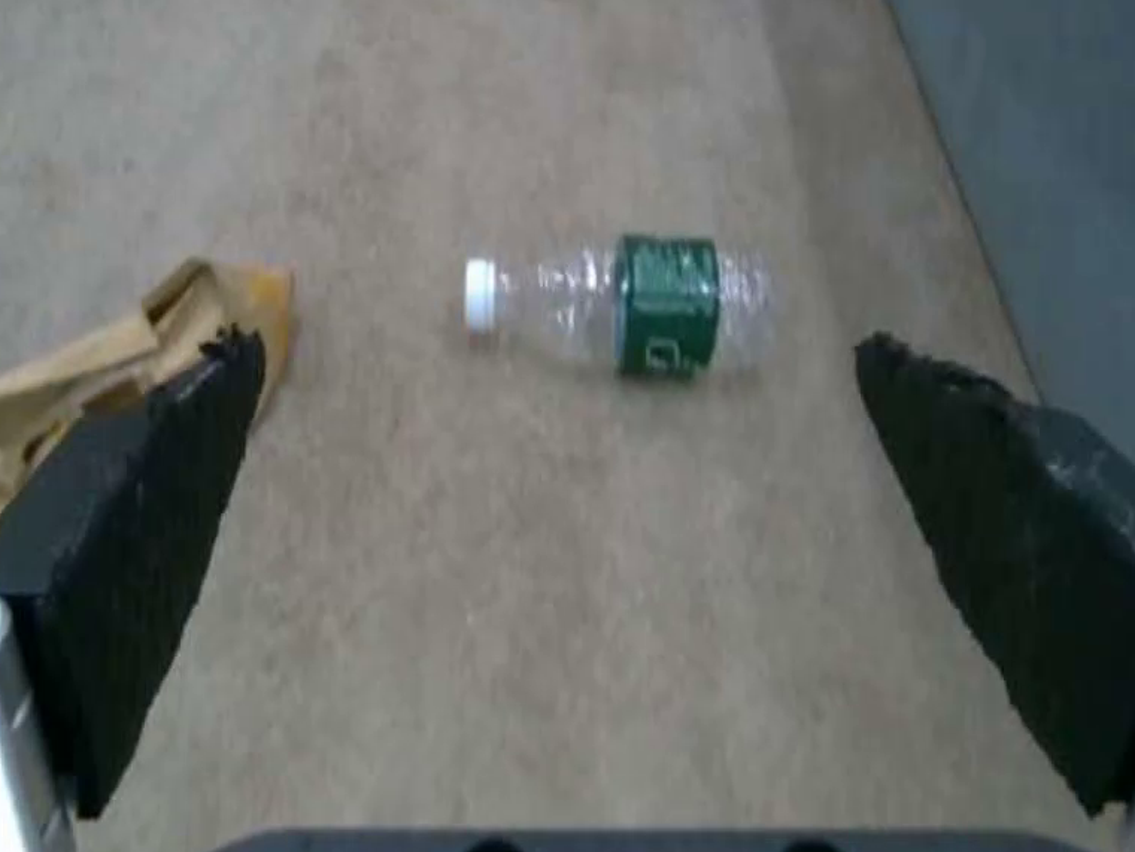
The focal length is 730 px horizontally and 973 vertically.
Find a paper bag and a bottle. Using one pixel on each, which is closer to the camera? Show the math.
Paper bag: pixel (3, 427), depth ≈ 33.1 cm
Bottle: pixel (639, 308), depth ≈ 39.7 cm
Compare the depths: 33.1 < 39.7
Closer: paper bag
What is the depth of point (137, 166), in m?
0.51
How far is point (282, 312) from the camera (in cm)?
41.1
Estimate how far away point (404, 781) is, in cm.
31.1
